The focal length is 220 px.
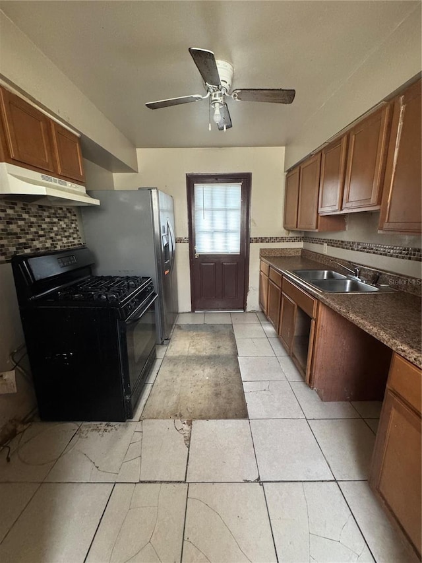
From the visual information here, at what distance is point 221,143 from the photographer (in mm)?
3029

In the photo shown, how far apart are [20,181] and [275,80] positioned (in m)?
1.92

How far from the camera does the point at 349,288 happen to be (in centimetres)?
206

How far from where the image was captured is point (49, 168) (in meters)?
1.52

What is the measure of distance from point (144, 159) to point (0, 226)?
227cm

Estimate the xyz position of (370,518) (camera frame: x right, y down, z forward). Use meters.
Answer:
(0.78, 1.16, 1.09)

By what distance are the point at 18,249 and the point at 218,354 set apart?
202 centimetres

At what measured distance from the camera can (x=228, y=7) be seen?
117 centimetres

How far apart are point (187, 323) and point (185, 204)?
1.77 meters

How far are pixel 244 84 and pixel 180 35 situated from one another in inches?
26.4

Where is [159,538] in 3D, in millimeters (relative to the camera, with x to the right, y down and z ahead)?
(-236, 1185, 1031)

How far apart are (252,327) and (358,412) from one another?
1540 mm

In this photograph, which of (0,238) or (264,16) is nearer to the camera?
(264,16)

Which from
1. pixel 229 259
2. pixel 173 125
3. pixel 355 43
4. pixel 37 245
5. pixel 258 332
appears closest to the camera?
pixel 355 43

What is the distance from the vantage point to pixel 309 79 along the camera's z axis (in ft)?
5.62

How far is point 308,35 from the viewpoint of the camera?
1319mm

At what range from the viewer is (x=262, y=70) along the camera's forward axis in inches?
64.1

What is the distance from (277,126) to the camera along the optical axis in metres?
2.50

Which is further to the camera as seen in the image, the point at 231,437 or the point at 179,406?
the point at 179,406

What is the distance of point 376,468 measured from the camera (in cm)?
111

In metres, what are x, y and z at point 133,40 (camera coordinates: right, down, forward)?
(-0.47, -1.46, 1.35)

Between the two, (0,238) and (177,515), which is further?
(0,238)

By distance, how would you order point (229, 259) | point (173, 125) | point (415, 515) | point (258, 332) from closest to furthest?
point (415, 515) → point (173, 125) → point (258, 332) → point (229, 259)
